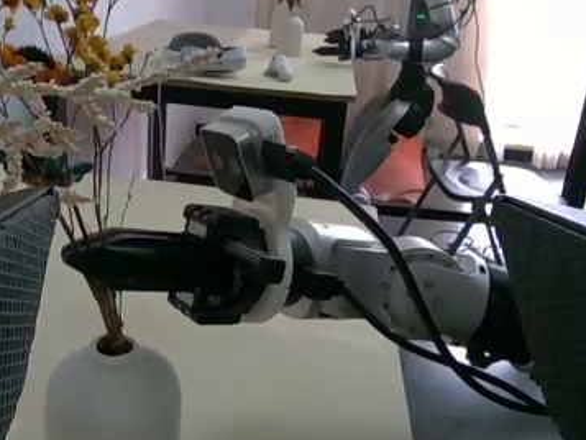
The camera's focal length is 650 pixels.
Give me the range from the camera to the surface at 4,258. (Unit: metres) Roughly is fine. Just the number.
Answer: 0.08
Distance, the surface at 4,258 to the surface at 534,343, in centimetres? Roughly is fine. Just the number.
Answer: 7
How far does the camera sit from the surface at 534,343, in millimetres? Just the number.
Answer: 93
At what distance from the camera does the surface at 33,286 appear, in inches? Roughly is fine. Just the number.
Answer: 4
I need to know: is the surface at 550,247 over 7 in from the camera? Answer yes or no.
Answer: No
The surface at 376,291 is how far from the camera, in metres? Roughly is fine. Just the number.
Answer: 0.40
